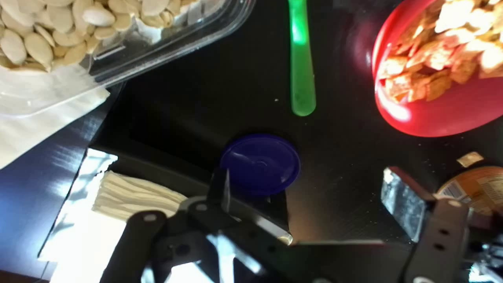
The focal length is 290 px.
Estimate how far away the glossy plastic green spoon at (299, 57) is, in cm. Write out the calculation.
Physical size ~ 1.7 cm
Edge pixels: (290, 58), (311, 57)
Apparent size = sqrt((311 - 290)**2 + (58 - 57)**2) = 21 px
Depth = focal length * physical size / apparent size = 290 * 1.7 / 21 = 23.5 cm
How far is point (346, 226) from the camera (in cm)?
40.1
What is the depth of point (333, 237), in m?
0.42
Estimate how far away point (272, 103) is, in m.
0.27
